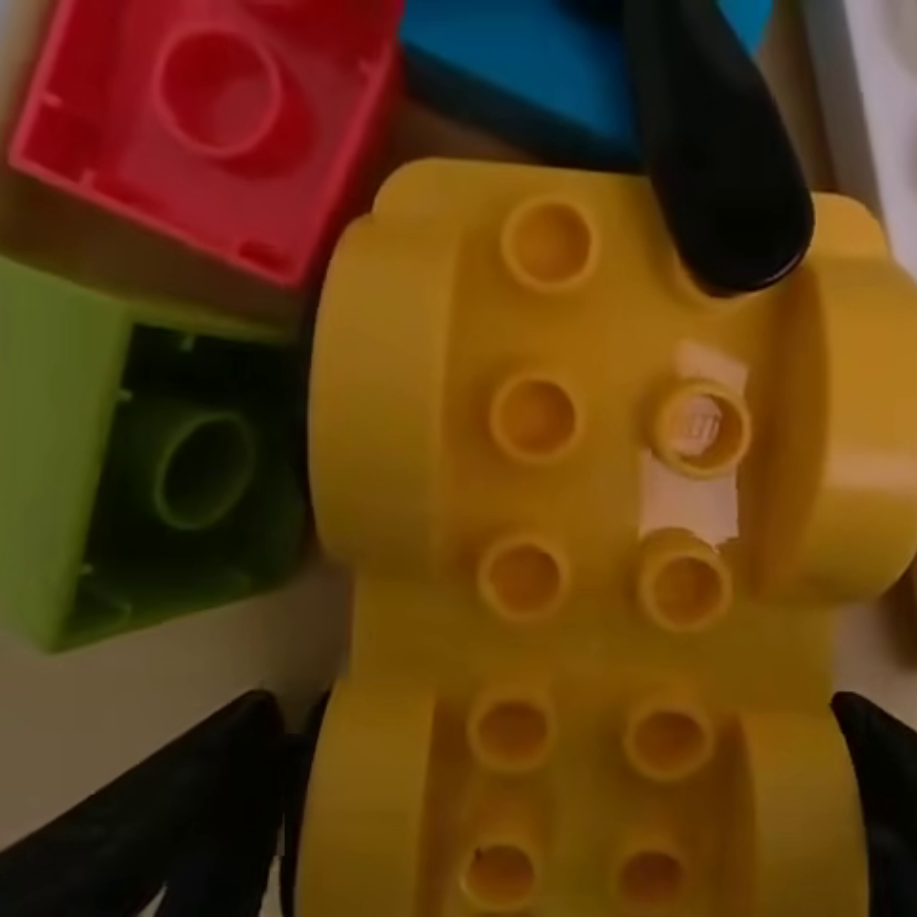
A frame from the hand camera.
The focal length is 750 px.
Q: how do i move the hand so it points straight at the red block near (203,117), left/right and up/down
A rough figure will do.
A: left: 1 inch; up: 3 inches
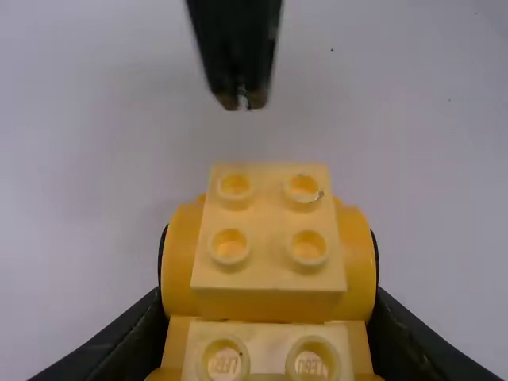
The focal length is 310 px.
Q: how do i move the hand so it points straight at the wheels near (183,263), left/right and up/down
A rough figure will do.
A: left: 1 inch; up: 1 inch
